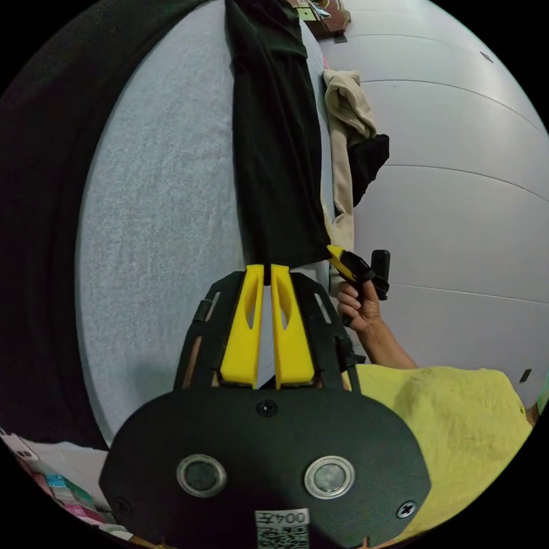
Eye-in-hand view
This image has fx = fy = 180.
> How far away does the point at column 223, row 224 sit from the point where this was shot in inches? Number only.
6.3
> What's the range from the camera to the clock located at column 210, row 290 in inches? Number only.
no clock in view
